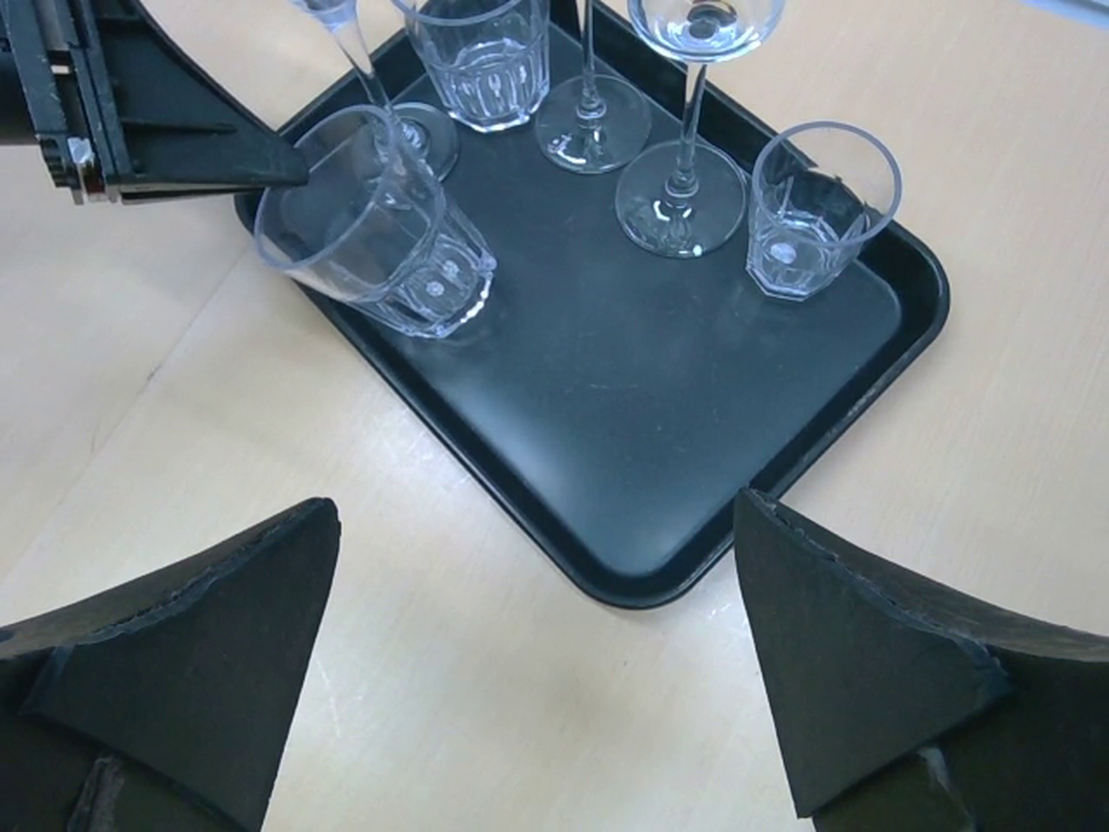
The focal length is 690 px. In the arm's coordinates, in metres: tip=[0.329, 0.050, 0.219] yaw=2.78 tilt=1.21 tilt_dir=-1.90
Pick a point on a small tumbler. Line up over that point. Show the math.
Small tumbler: at (815, 208)
Where the gripper would land: (580, 587)
Offset right in the picture ≈ 0.125 m
Offset up in the picture ≈ 0.185 m
Picture right, in the arm's axes = (cos(yaw), sin(yaw)) = (cos(2.78), sin(2.78)) = (-0.935, 0.354)
Picture up, in the arm's axes = (-sin(yaw), cos(yaw)) = (-0.354, -0.935)
Move = offset right × picture right + offset up × picture up = 0.125 × (-0.935, 0.354) + 0.185 × (-0.354, -0.935) = (-0.182, -0.129) m
Target = tip + move = (0.329, 0.050) + (-0.182, -0.129) = (0.147, -0.079) m
Distance to move = √((-0.182)² + (-0.129)²) = 0.223 m
Lined up already (within 0.02 m)? 0.223 ≥ 0.02, so no
